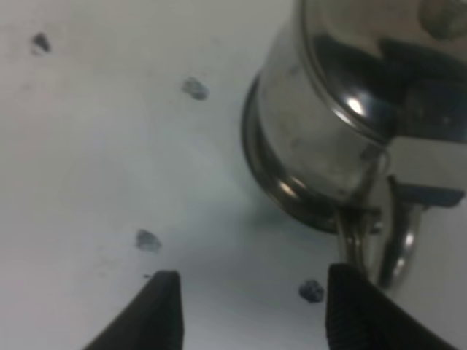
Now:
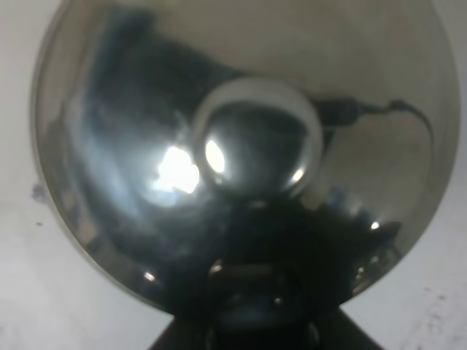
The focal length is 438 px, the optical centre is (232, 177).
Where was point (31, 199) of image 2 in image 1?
[136, 248]
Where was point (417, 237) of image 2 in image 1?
out of view
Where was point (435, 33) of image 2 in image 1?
out of view
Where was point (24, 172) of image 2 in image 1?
[126, 219]
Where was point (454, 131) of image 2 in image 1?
out of view
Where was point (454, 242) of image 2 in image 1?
out of view
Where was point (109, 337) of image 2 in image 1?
out of view
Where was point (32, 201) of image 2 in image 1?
[138, 250]
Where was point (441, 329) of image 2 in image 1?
out of view
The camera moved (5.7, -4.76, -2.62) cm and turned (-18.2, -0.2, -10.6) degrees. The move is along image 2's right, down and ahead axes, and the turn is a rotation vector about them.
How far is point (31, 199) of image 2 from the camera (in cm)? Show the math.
In image 1: (136, 248)
Lens distortion: small
With the camera's turn undone = (136, 248) rotated by (18.2, 0.2, 10.6) degrees = (139, 90)
Shift in y = 90 - 199 = -109 px
Pixels from centre = 90 - 177 = -87 px
Depth = (focal length * move down - pixels from centre * move ahead) / shift = (438 * (-4.76) - (-87) * (-2.62)) / (-109) = (-2084.88 - 227.94) / (-109) = -2312.82 / (-109) = 21.2 cm
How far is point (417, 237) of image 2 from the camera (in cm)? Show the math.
In image 1: out of view, so can't triangulate
Depth by eye ≈ 21.3 cm
